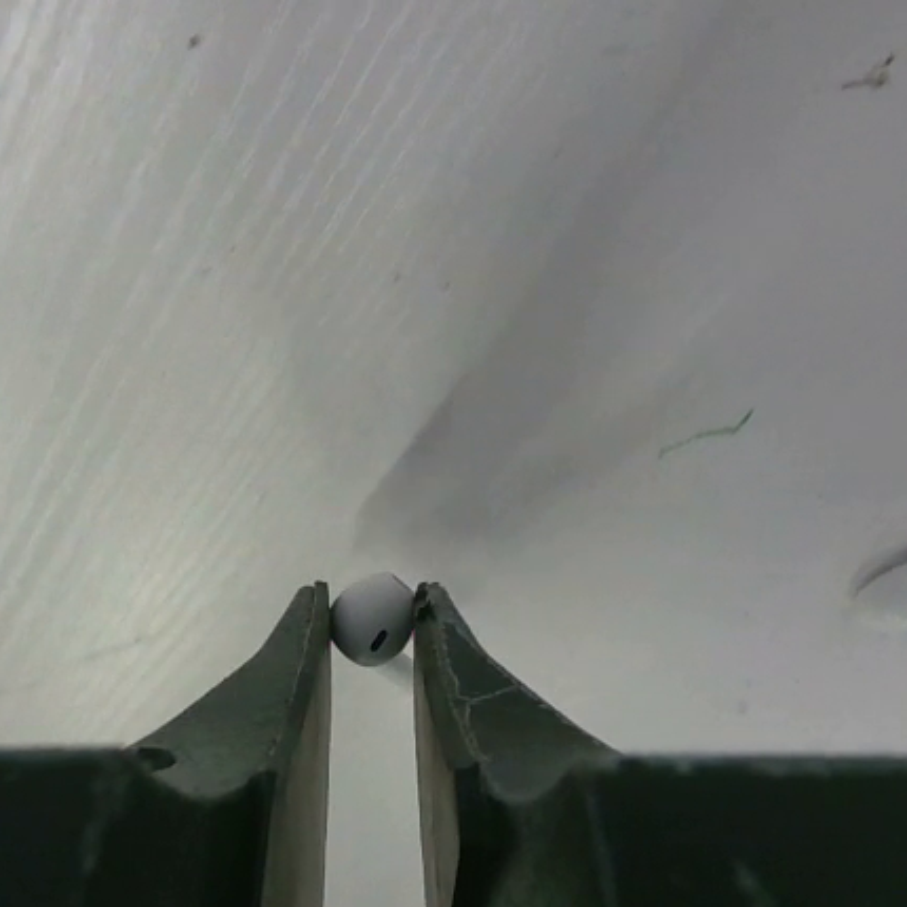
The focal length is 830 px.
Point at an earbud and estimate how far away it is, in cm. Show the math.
Position in the image: (374, 610)
Endpoints: (372, 576), (372, 665)
Apparent span = 665 - 576 = 89 px
Actual span ≈ 1.5 cm
Depth = focal length * actual span / apparent span = 830 * 1.5 / 89 = 14.0 cm
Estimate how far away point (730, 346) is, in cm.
13.6
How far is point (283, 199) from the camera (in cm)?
12.2
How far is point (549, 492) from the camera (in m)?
0.156
